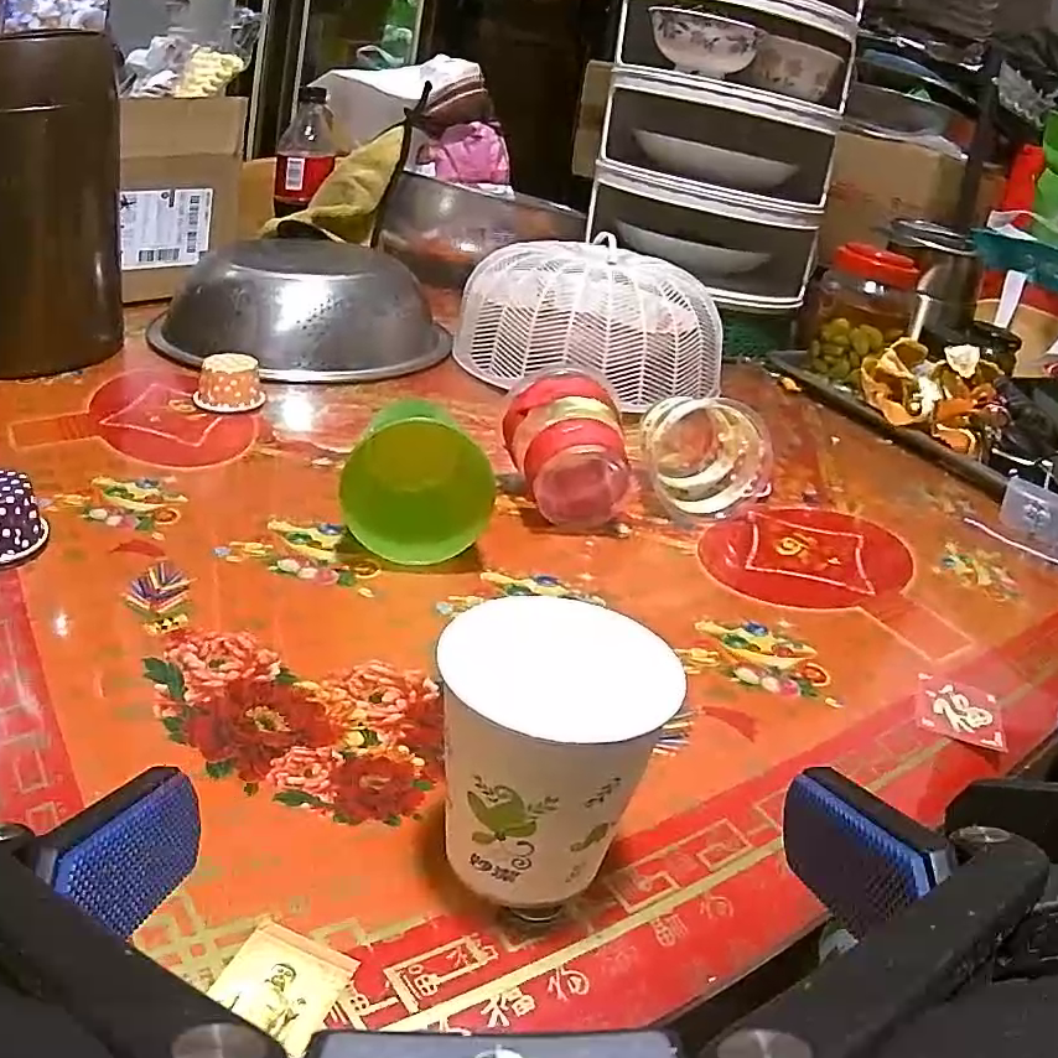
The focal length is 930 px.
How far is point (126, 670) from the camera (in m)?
0.35
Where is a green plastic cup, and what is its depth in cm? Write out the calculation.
Location: (416, 487)
Opposite edges: (361, 544), (468, 436)
Apparent span = sqrt((468 - 361)**2 + (544 - 436)**2) = 152 px
Real span ~ 7.3 cm
Depth = focal length * real span / apparent span = 930 * 7.3 / 152 = 44.7 cm
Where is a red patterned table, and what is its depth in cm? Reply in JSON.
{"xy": [813, 654], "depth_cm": 43.3}
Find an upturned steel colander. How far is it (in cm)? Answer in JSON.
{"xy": [299, 314], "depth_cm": 66.2}
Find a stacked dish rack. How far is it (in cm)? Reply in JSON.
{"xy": [738, 47], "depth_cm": 70.8}
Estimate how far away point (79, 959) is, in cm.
6.9
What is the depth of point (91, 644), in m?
0.36
